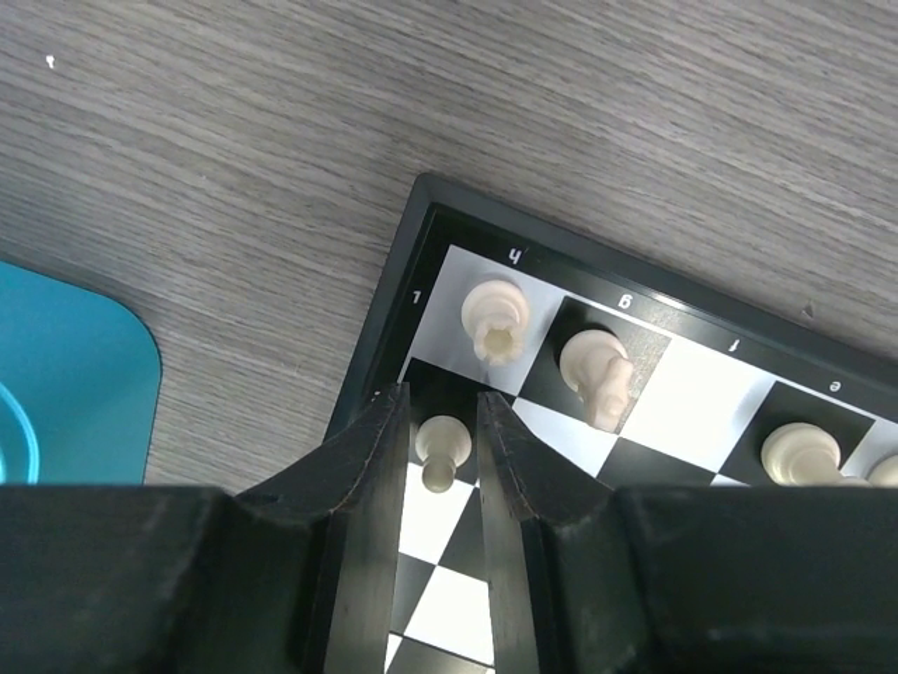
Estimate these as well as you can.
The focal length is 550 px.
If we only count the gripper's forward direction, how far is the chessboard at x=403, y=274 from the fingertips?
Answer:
2.3 cm
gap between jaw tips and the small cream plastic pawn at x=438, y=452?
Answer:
1.3 cm
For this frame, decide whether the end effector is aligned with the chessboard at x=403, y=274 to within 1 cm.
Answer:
no
